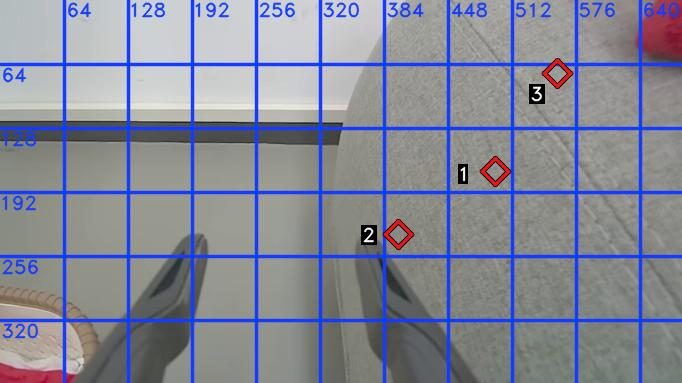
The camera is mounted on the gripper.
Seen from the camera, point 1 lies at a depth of 0.138 metres.
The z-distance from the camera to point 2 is 0.171 metres.
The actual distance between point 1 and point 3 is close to 0.042 metres.
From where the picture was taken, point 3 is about 0.145 metres away.
